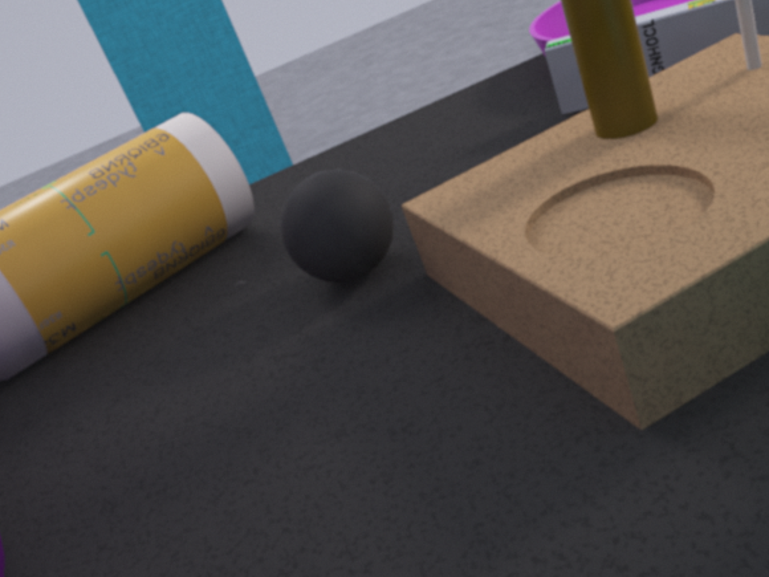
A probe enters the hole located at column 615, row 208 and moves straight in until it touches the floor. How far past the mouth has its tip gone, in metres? 0.003 metres
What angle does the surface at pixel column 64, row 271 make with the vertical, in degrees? 8°
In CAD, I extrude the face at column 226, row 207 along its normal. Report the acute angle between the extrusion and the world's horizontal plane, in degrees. 18°
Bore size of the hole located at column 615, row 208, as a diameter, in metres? 0.049 metres
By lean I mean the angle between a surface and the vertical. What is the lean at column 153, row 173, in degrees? 39°
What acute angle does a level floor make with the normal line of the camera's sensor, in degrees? 26°
